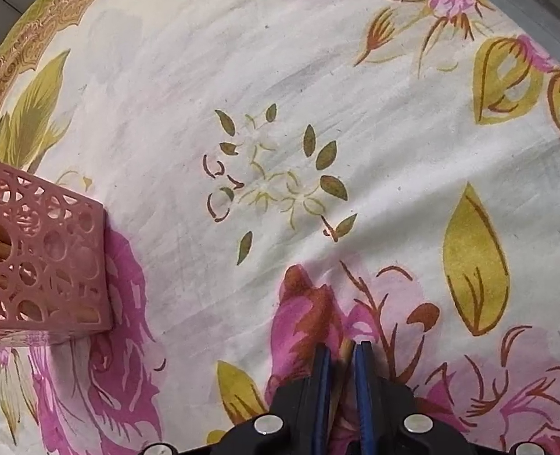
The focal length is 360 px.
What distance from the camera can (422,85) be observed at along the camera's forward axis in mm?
132

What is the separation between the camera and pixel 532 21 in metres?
0.423

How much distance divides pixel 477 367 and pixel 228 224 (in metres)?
0.111

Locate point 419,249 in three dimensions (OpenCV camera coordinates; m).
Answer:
(0.049, 0.007, 0.119)

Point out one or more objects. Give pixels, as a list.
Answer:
- basket [16, 255]

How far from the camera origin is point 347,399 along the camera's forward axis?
11.6 cm

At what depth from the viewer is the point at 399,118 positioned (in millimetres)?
132

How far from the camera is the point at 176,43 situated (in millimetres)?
192

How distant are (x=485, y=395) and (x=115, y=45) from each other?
0.296 m

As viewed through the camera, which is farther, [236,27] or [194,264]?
[236,27]

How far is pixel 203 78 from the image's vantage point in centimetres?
17.5

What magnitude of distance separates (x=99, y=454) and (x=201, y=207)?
0.146 meters

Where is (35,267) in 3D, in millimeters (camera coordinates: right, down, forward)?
(-105, 13, 126)

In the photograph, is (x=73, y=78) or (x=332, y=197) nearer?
(x=332, y=197)

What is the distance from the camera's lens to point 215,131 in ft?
0.535

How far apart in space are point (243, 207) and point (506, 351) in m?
0.115

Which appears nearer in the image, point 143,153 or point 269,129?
point 269,129

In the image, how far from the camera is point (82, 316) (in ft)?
0.474
